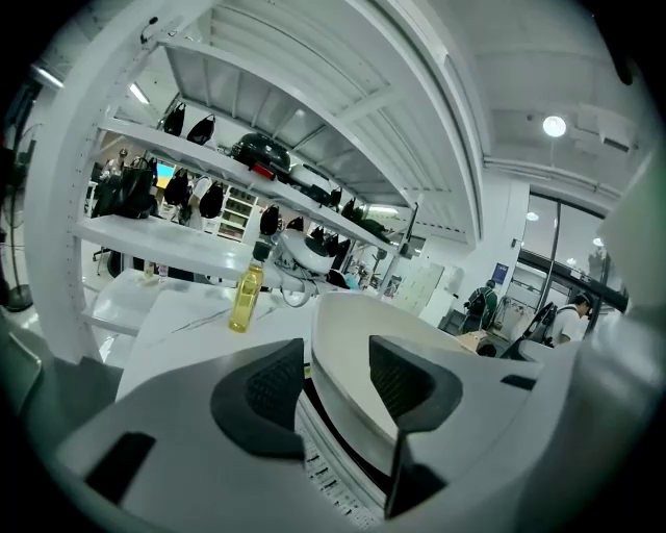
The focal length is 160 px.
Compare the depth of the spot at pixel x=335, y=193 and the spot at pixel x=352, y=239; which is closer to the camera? the spot at pixel x=335, y=193
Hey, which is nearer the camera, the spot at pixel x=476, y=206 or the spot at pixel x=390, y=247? the spot at pixel x=390, y=247
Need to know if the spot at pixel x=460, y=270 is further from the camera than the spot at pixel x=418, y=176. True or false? true
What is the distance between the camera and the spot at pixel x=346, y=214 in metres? 1.54 m
